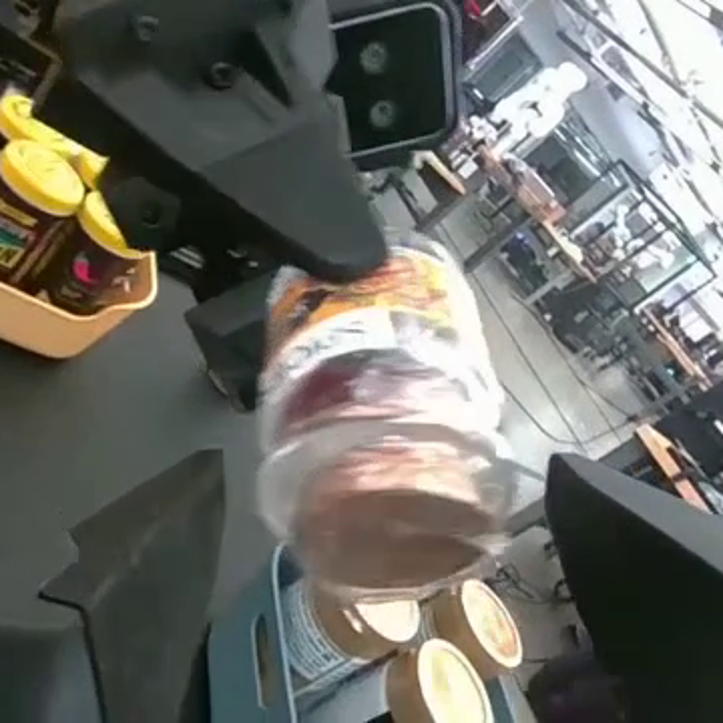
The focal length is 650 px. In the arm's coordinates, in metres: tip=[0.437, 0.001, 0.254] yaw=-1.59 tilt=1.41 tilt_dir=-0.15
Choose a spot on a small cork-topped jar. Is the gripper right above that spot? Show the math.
Small cork-topped jar: at (340, 633)
Where the gripper would land: (385, 473)
Gap right in the image ≈ 0.145 m, after correcting for the viewing angle (in raw pixels, the point is left of the landing spot)
Gap up in the image ≈ 0.128 m, after correcting for the viewing angle (in raw pixels, the point is below the landing spot)
Image right, in the arm's axes = (cos(yaw), sin(yaw)) = (cos(-1.59), sin(-1.59)) = (-0.019, -1.000)
Image up, in the arm's axes = (-sin(yaw), cos(yaw)) = (1.000, -0.019)
Move = gap right × image right + gap up × image up = 0.145 × (-0.019, -1.000) + 0.128 × (1.000, -0.019) = (0.125, -0.147) m
Goal = tip + move = (0.437, 0.001) + (0.125, -0.147) = (0.562, -0.146) m
Distance to move = √(0.125² + (-0.147)²) = 0.193 m
Lined up (within 0.02 m)? 0.193 ≥ 0.02, so no
